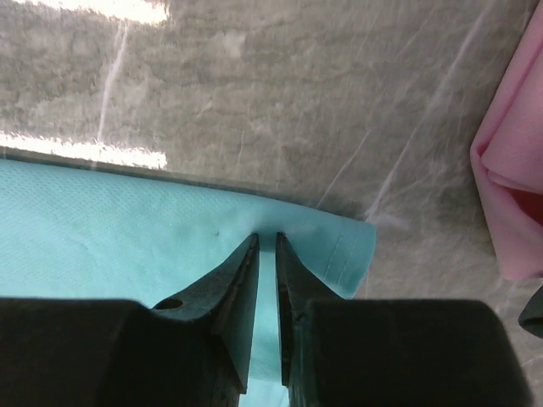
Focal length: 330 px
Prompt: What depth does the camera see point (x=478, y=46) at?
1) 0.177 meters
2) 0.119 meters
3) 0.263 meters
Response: 2)

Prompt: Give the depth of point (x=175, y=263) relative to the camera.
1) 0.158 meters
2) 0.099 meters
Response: 1)

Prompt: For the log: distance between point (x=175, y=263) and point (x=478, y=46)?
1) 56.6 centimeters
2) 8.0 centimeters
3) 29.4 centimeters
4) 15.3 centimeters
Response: 4)

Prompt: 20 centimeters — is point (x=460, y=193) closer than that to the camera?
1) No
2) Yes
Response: 2)

